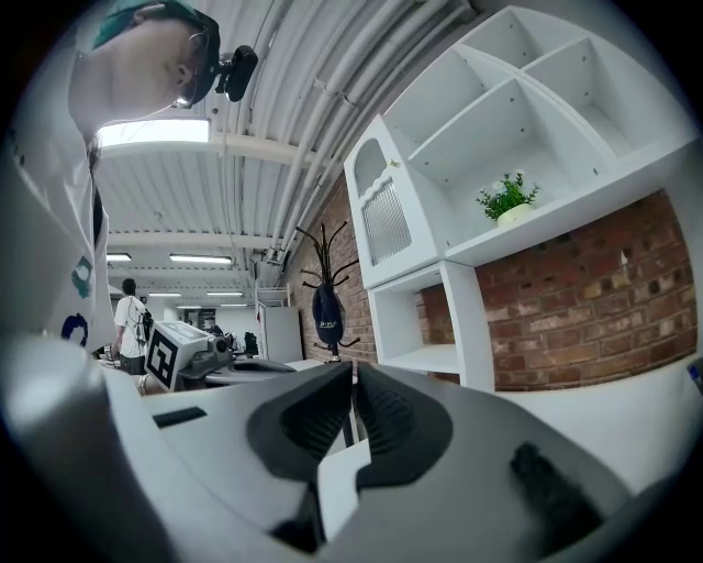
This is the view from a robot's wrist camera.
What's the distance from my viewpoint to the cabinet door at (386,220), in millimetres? 507 mm
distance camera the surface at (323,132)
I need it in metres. 1.191 m
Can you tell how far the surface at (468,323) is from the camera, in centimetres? 34.7 cm
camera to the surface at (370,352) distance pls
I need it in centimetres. 105.8 cm
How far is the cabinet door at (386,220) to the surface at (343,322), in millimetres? 528 mm
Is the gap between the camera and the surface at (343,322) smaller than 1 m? yes
